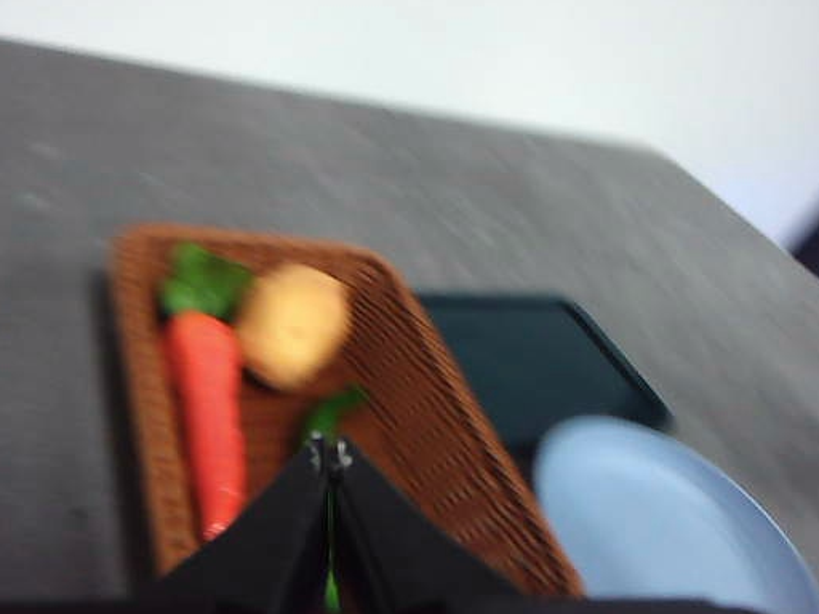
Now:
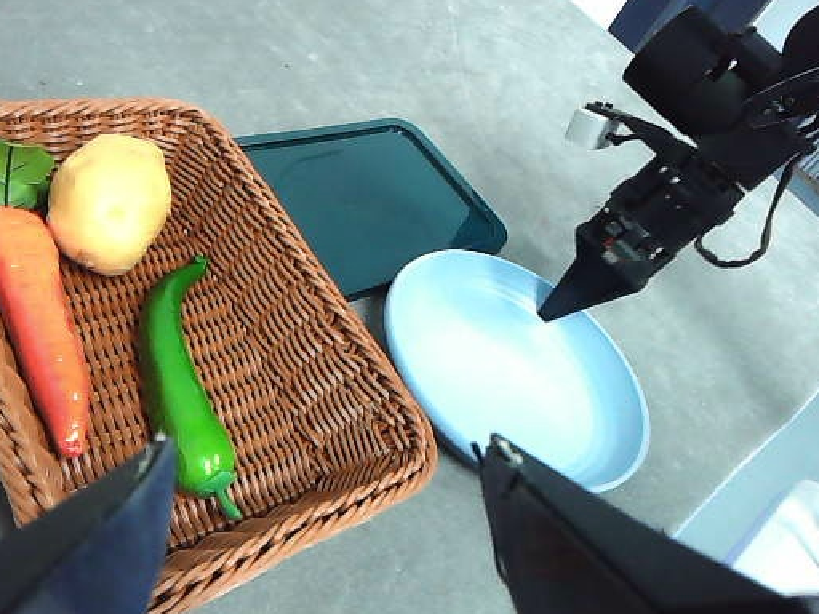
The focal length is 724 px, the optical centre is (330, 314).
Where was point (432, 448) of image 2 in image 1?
hidden
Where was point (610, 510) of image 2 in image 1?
on the gripper
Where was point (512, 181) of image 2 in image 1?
[682, 374]
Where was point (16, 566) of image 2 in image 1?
on the gripper
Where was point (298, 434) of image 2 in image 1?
hidden
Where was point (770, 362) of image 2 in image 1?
out of view
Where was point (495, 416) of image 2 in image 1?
hidden
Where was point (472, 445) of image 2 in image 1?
out of view
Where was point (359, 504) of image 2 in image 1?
out of view
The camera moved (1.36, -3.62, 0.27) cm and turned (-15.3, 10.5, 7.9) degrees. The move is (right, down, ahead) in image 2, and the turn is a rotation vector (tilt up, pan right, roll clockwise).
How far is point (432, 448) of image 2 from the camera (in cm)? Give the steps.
Same point in image 1: hidden, so can't triangulate
Estimated depth ≈ 36.6 cm
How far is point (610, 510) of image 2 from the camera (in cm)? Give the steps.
Same point in image 1: it moves with the camera, so can't triangulate
Estimated depth ≈ 9.9 cm
